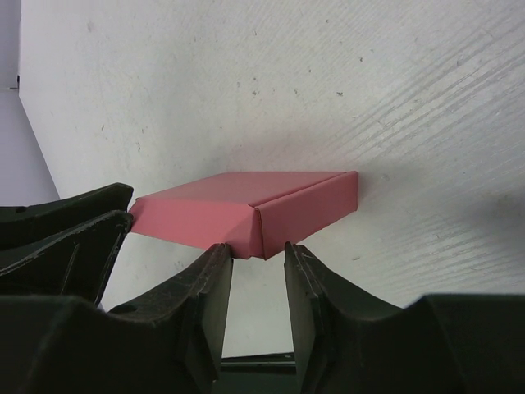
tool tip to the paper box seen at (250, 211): 0.021 meters.
